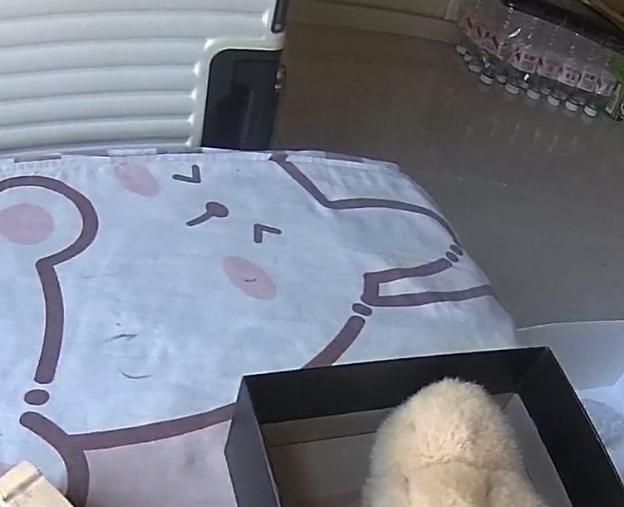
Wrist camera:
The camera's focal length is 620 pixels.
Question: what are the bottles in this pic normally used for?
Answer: They're normally used to hold drinks such as water.

Question: Which is the far one, the black box seen at (388, 374) or the spot at pixel (558, 77)?
Answer: the spot at pixel (558, 77)

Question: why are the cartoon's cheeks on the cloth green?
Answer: They aren't green, the cartoon's cheeks are pink.

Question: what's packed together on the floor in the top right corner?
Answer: clear plastic bottles

